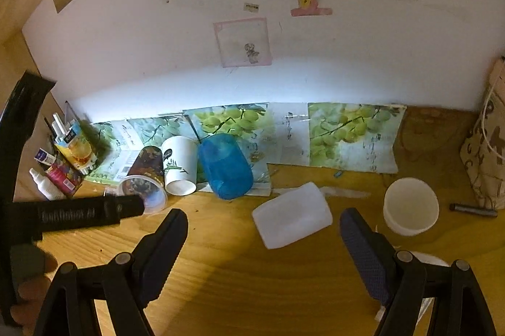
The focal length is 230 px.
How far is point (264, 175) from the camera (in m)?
0.373
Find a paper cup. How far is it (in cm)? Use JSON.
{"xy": [179, 150], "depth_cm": 35.9}
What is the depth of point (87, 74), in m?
0.333
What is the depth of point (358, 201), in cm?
31.1
